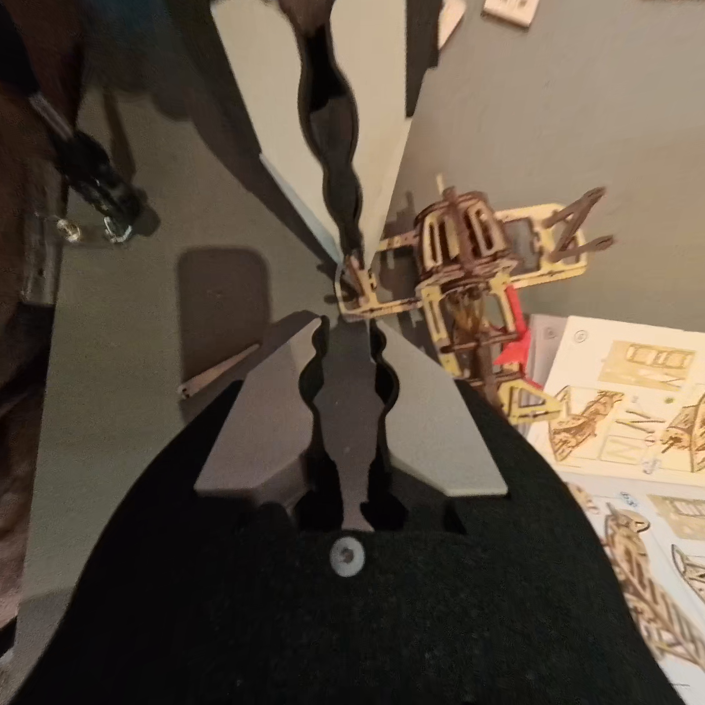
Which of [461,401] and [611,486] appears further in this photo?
[611,486]

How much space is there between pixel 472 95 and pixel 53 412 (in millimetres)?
305

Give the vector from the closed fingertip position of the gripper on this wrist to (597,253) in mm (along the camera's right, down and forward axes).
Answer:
(148, -44, 25)

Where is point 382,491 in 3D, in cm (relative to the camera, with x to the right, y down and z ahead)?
(1.7, 8.0, 17.1)

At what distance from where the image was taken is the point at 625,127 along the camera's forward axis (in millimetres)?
179

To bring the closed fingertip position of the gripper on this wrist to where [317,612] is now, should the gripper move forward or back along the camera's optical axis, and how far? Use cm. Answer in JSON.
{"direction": "back", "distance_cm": 10.9}

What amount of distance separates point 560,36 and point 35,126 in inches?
11.68

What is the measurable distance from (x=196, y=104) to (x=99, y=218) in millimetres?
87

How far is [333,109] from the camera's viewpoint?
17.5cm

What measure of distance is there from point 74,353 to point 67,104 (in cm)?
14.2

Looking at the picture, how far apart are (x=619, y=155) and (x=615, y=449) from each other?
0.572 ft

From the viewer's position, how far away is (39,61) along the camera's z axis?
153 millimetres

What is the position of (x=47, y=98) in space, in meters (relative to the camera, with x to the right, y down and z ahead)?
(-0.164, -0.137, 0.160)

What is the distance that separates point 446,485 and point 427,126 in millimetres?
200

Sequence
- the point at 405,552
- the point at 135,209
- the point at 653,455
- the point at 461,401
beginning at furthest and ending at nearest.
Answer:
the point at 653,455, the point at 135,209, the point at 461,401, the point at 405,552

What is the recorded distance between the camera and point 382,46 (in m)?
0.101

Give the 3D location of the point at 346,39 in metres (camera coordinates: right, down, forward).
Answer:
(-0.002, -0.106, 0.100)

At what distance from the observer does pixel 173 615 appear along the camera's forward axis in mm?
43

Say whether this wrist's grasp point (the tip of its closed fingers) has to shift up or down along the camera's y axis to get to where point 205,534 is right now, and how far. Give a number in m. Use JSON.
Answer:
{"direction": "down", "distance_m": 0.050}

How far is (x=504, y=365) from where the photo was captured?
5.31 inches

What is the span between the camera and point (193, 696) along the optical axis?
3.7 centimetres

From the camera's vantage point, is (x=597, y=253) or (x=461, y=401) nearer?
(x=461, y=401)

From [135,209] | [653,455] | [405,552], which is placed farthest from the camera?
[653,455]

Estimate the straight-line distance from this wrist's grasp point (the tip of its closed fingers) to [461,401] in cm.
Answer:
7.9

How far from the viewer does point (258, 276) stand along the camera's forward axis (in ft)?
0.565

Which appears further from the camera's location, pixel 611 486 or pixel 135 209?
pixel 611 486

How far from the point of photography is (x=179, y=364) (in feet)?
0.555
